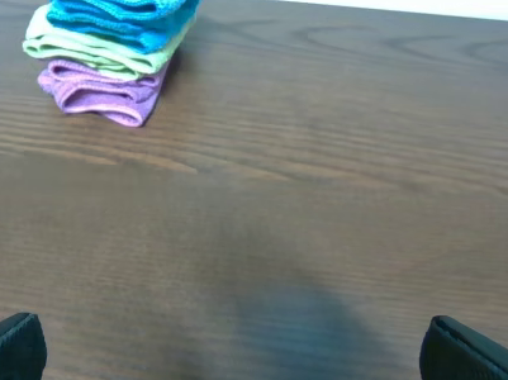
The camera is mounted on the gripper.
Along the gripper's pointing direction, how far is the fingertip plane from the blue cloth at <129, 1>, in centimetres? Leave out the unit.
27.2

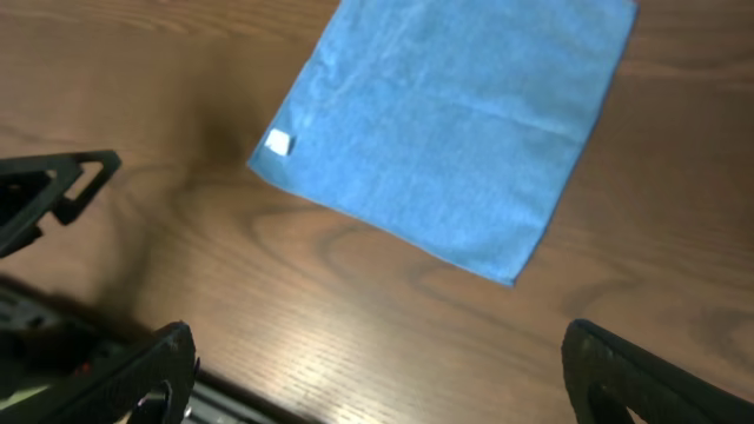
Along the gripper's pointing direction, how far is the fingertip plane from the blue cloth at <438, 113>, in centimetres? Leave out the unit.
31.6

